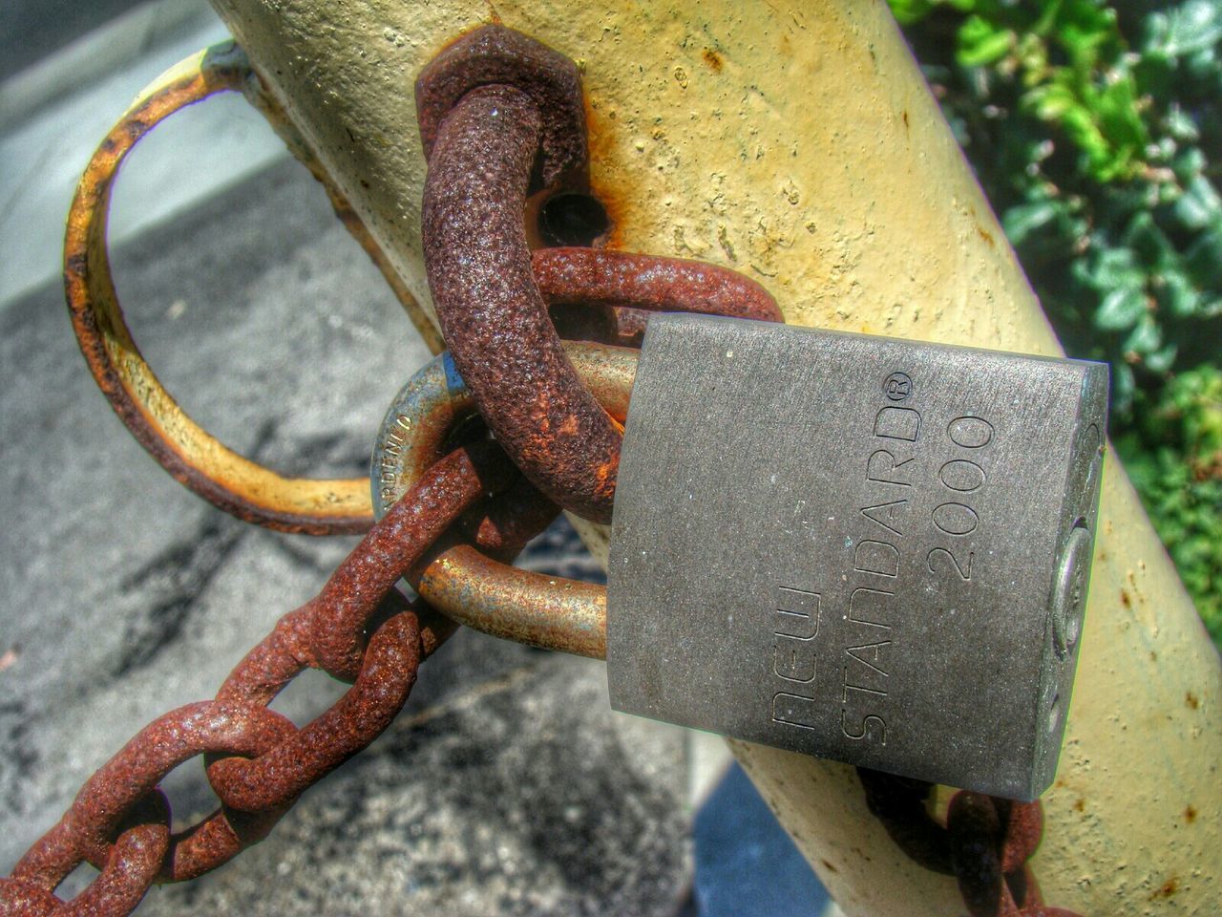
> The padlock seen at 855,546 is how far from the rusty metal hoop seen at 137,373? Tell me briefly.
4.5 in
> What distance separates the rusty metal hoop seen at 137,373 from the camera? Tell me briefly.
Roughly 9.6 in.
> Estimate the camera's range to the padlock seen at 855,546. Tell me briefly.
It's about 7.2 in away.
> Work out how far the spot at 753,168 is from the camera's viewpoint. Tell me briefly.
I'd estimate 8.0 in.
> distance camera the spot at 649,170
Tell me briefly.
That's 7.9 in.
> Estimate depth: the spot at 807,705. Tell me briefly.
Its depth is about 7.4 in.
> Please compute the straight-line distance between the spot at 753,168 and the spot at 649,170. Tell me briefly.
0.5 in
